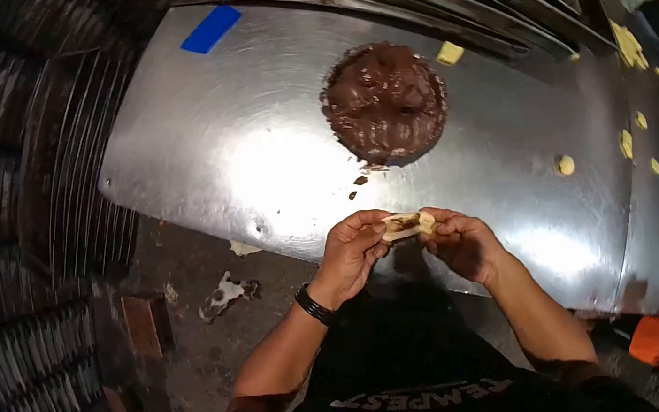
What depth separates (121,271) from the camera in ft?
3.796

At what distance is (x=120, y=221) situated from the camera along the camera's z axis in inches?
43.15

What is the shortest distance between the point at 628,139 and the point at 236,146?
35.82 inches

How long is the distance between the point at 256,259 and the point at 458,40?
1135 millimetres

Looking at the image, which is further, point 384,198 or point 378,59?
point 384,198

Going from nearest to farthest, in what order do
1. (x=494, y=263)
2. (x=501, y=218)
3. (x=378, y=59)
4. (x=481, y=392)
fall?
1. (x=481, y=392)
2. (x=494, y=263)
3. (x=378, y=59)
4. (x=501, y=218)

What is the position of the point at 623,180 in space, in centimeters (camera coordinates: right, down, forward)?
(70.5, -8.0, 42.4)

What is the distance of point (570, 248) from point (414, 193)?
356 millimetres

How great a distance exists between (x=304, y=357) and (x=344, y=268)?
12.8cm

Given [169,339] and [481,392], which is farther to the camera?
[169,339]

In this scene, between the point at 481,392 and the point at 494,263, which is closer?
the point at 481,392

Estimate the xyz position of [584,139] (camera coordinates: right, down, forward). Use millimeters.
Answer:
(540, -160, 430)

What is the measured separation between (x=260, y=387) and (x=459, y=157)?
459mm

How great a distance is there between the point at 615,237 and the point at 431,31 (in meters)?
0.621

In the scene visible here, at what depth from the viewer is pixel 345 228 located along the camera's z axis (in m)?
0.369

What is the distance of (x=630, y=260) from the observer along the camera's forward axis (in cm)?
41.2

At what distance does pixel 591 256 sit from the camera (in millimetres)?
416

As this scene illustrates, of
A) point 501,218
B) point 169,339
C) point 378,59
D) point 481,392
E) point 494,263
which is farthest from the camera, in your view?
point 169,339

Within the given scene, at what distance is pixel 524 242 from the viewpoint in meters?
0.425

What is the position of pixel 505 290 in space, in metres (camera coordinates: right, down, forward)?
(0.216, 0.105, 0.300)

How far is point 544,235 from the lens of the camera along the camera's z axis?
0.424 m

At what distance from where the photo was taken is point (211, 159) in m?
0.459

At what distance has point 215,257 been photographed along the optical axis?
4.063 feet
